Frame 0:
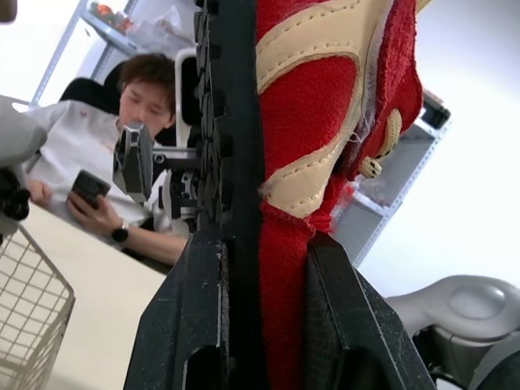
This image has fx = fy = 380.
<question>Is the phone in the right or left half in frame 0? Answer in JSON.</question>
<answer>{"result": "left"}</answer>
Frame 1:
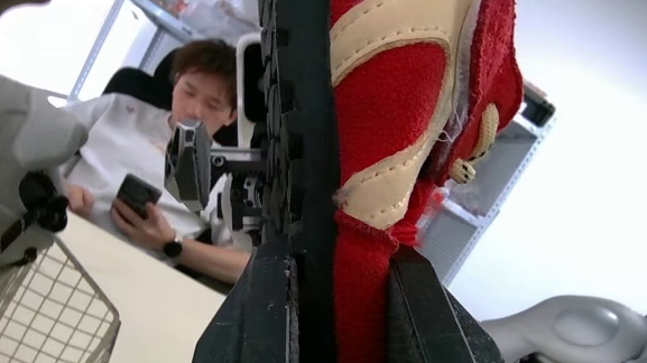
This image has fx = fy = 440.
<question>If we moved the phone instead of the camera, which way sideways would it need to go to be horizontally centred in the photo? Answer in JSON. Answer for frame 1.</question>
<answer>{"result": "right"}</answer>
